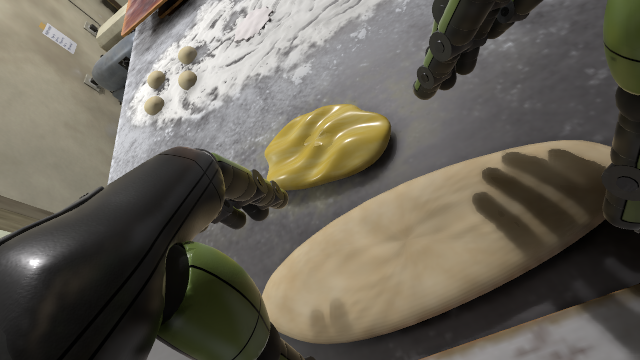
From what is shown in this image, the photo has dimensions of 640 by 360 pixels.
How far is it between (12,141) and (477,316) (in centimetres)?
169.2

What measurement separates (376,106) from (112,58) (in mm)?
1636

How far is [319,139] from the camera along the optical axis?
0.318 metres

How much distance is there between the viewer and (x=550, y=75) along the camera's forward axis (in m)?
0.255

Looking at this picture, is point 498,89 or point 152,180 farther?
point 498,89

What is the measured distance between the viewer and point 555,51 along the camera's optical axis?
262 mm

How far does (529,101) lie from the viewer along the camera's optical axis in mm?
254

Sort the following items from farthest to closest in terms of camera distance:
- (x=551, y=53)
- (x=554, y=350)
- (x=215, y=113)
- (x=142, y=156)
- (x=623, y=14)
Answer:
1. (x=142, y=156)
2. (x=215, y=113)
3. (x=551, y=53)
4. (x=554, y=350)
5. (x=623, y=14)

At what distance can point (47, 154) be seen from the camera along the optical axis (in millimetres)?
1365

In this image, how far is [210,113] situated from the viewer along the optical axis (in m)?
0.481

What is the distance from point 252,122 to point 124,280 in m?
0.364

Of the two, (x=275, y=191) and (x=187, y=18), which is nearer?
(x=275, y=191)

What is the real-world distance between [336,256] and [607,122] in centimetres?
20.9

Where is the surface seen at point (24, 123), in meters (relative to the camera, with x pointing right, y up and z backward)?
(-1.221, 0.234, -1.345)

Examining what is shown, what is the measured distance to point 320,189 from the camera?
316 millimetres

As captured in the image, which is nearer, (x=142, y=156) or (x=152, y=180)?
(x=152, y=180)

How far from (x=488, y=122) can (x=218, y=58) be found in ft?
1.459

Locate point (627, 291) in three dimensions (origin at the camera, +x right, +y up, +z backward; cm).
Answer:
(15.7, -5.7, -16.6)

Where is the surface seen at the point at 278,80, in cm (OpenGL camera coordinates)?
(-5.5, 13.3, -43.4)

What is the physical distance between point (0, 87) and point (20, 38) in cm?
36.6

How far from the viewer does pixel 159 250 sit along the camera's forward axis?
0.279ft

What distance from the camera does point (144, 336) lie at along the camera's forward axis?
7.4 cm

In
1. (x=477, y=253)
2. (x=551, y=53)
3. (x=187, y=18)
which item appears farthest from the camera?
(x=187, y=18)
